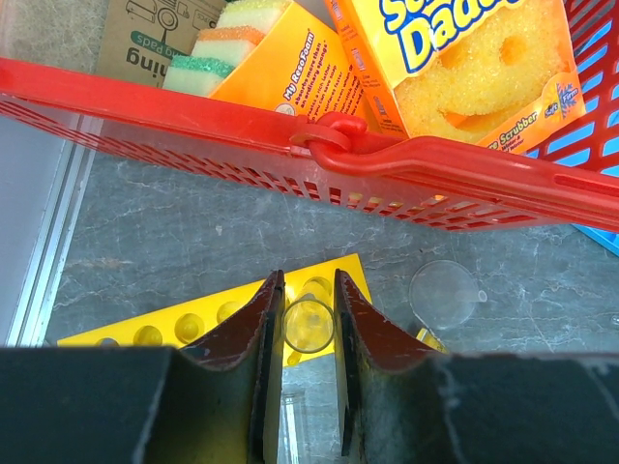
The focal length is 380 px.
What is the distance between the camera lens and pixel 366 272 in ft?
1.173

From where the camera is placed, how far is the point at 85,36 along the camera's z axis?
20.5 centimetres

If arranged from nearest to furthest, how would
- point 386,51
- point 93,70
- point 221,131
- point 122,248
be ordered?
point 221,131
point 386,51
point 93,70
point 122,248

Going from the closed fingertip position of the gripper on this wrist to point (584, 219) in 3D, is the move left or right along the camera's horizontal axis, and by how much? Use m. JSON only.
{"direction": "right", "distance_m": 0.097}

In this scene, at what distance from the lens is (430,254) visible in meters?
0.356

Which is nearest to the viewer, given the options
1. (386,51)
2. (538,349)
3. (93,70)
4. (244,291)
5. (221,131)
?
(221,131)

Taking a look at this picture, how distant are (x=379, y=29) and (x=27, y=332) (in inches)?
17.15

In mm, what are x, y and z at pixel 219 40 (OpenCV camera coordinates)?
(-53, -106, 207)

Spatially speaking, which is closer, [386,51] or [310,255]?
[386,51]

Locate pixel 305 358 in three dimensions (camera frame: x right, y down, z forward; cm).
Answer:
(-0.9, 11.0, 33.3)

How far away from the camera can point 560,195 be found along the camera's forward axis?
118 mm

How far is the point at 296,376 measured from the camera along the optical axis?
1.140 feet

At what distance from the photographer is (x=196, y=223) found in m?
0.375

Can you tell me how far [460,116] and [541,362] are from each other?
0.656ft

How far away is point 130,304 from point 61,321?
72 mm

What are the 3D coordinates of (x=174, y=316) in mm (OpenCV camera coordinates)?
(-101, 60, 272)

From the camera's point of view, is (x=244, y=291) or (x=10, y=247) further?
(x=10, y=247)

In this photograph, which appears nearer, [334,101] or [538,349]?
[334,101]

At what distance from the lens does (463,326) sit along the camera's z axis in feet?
1.132

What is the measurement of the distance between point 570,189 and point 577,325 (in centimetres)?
28.9

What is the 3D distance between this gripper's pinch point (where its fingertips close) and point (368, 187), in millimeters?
97

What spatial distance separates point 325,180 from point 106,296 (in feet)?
0.882

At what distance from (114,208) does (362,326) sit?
36.6 centimetres

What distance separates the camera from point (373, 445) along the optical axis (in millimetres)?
61

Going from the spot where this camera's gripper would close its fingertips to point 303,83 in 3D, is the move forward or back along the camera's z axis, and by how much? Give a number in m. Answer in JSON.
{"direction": "forward", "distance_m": 0.058}

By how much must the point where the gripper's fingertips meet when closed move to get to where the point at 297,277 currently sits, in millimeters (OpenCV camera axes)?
(-11, 12, 119)

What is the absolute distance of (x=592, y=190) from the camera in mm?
118
